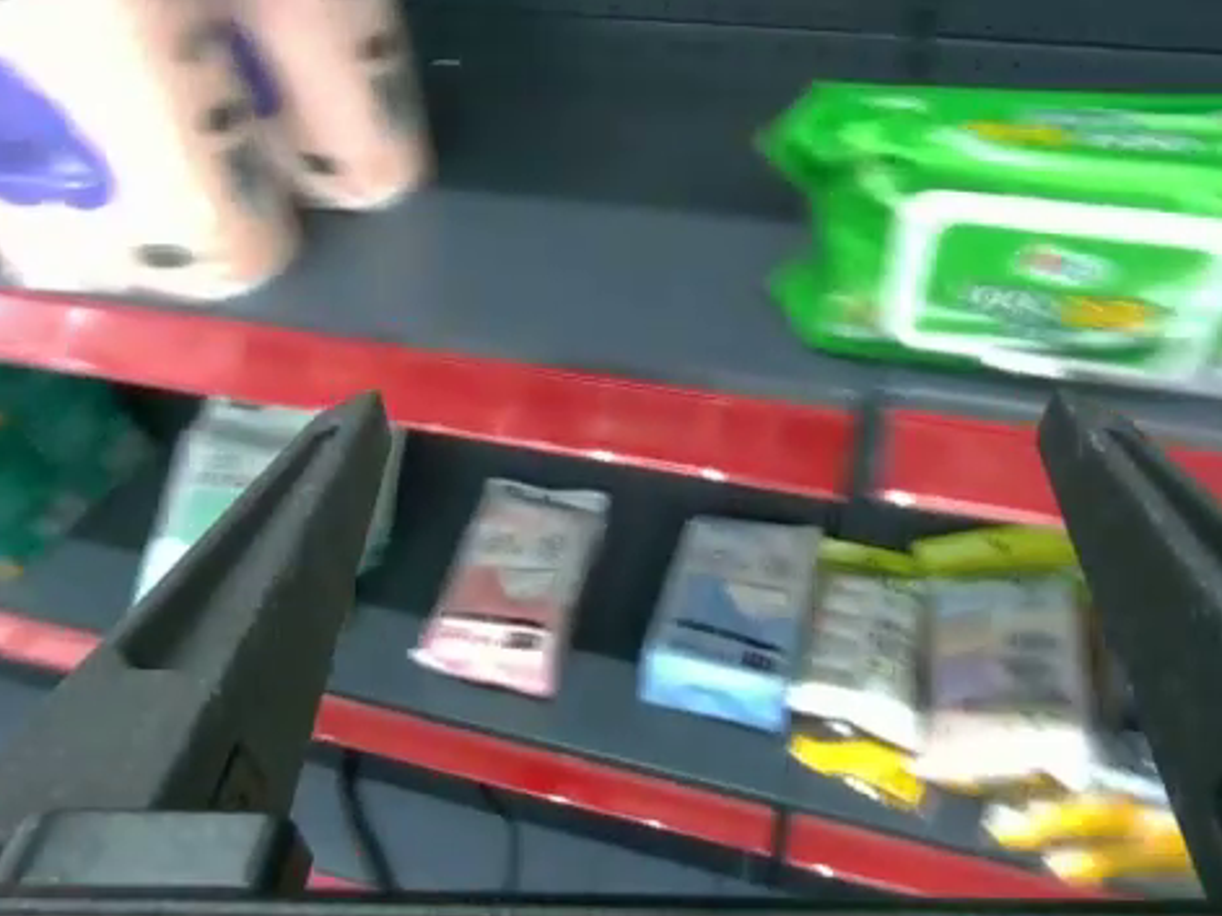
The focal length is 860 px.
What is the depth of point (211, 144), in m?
0.39
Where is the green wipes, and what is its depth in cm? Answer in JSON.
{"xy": [1114, 206], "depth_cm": 29.4}
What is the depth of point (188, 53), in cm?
36.9
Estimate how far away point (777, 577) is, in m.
0.75
